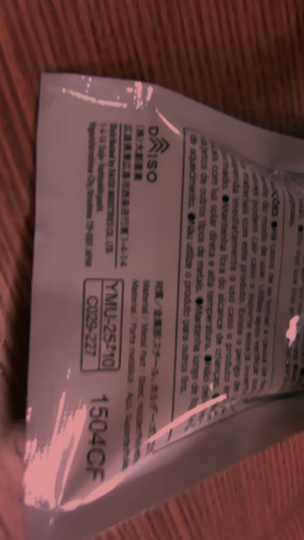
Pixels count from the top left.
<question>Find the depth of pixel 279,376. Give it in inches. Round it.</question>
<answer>Seen from the camera, pixel 279,376 lies at a depth of 3 inches.</answer>
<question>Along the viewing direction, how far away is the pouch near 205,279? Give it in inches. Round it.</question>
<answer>The distance between the camera and the pouch near 205,279 comes out to 3 inches.</answer>
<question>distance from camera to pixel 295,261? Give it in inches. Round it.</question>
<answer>The photo places pixel 295,261 at a depth of 3 inches.</answer>
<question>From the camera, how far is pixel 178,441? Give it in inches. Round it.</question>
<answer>In camera coordinates, pixel 178,441 has a depth of 3 inches.</answer>
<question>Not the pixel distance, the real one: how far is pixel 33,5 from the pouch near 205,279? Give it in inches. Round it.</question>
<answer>The distance of pixel 33,5 from the pouch near 205,279 is about 2 inches.</answer>
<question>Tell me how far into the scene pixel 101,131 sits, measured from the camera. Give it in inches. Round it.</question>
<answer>Pixel 101,131 sits 3 inches from the camera.</answer>
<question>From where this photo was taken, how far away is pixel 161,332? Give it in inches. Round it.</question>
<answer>Pixel 161,332 lies at roughly 3 inches from the camera.</answer>
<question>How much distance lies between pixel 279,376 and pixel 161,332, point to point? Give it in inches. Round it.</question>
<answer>Straight-line distance, pixel 279,376 to pixel 161,332: 1 inch.</answer>
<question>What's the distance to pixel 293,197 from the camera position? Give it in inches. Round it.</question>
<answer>Pixel 293,197 is at a depth of 3 inches.</answer>
